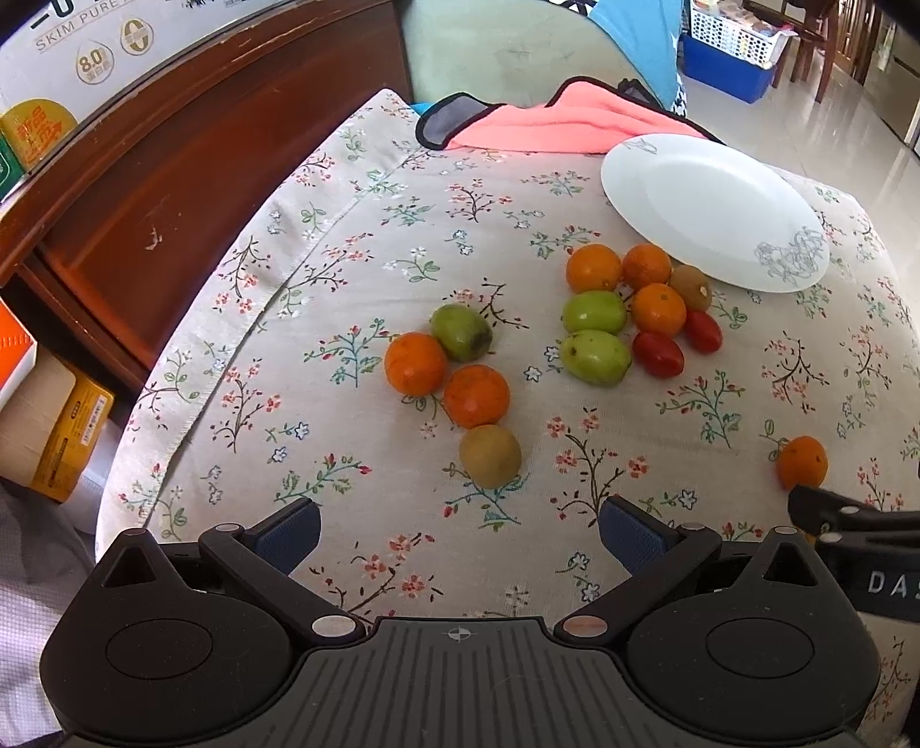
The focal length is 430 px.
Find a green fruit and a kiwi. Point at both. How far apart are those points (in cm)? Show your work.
Green fruit: at (595, 357), depth ≈ 20.3 cm
Kiwi: at (688, 279), depth ≈ 22.0 cm
Difference in the image plane ≈ 8.3 cm
Depth difference = 22.0 − 20.3 = 1.7 cm
Distance = √(difference in the image plane² + depth difference²) = √(8.3² + 1.7²) = 8.5 cm
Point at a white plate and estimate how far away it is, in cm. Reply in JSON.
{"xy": [723, 214], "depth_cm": 27.6}
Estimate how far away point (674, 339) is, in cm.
22.6
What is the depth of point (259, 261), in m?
0.27
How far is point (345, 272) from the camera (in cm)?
28.1
